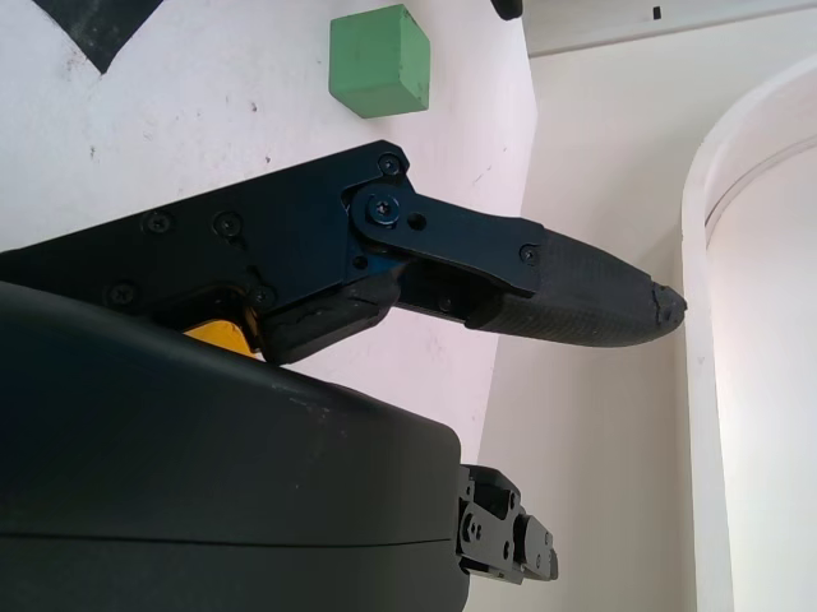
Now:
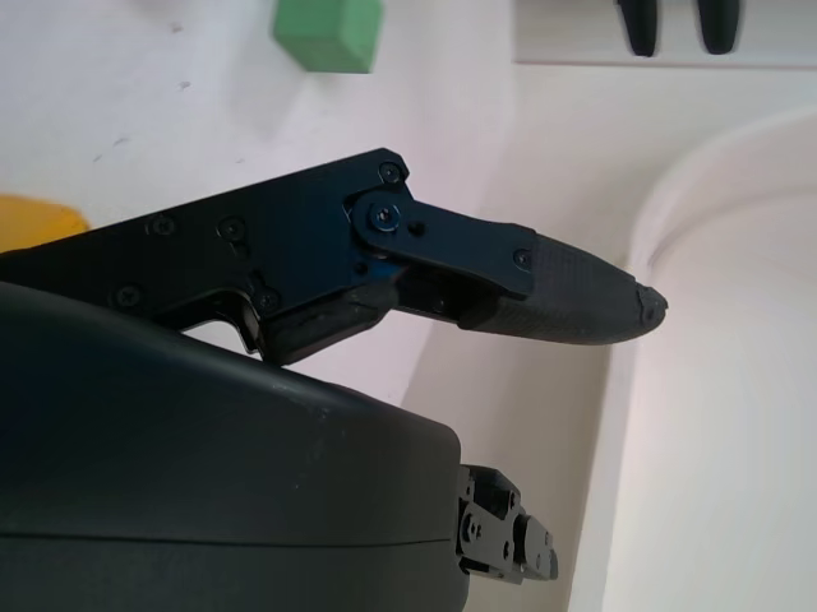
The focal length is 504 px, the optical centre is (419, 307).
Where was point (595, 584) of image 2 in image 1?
[721, 584]
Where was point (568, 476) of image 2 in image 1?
[660, 470]
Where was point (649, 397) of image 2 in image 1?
[730, 376]
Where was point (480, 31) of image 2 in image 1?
[497, 40]
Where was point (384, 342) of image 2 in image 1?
[460, 367]
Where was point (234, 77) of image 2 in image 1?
[304, 140]
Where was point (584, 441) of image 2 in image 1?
[669, 432]
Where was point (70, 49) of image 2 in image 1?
[172, 151]
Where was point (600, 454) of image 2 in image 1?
[696, 445]
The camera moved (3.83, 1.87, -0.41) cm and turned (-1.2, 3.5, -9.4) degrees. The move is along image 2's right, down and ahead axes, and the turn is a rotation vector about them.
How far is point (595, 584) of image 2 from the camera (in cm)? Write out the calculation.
In image 1: (721, 584)
Lens distortion: small
Corrected for the turn = (721, 584) rotated by (1.2, -3.5, 9.4) degrees = (632, 603)
Shift in x = 632 - 595 = 37 px
Pixels from centre = 632 - 419 = 213 px
Depth = (focal length * move right - pixels from centre * move ahead) / shift = (504 * 3.83 - 213 * (-0.41)) / 37 = (1930.32 - (-87.33)) / 37 = 2017.65 / 37 = 54.5 cm
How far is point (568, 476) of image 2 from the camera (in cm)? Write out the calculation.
In image 1: (660, 470)
Lens distortion: small
Corrected for the turn = (660, 470) rotated by (1.2, -3.5, 9.4) degrees = (594, 488)
Shift in x = 594 - 568 = 26 px
Pixels from centre = 594 - 419 = 175 px
Depth = (focal length * move right - pixels from centre * move ahead) / shift = (504 * 3.83 - 175 * (-0.41)) / 26 = (1930.32 - (-71.75)) / 26 = 2002.07 / 26 = 77.0 cm
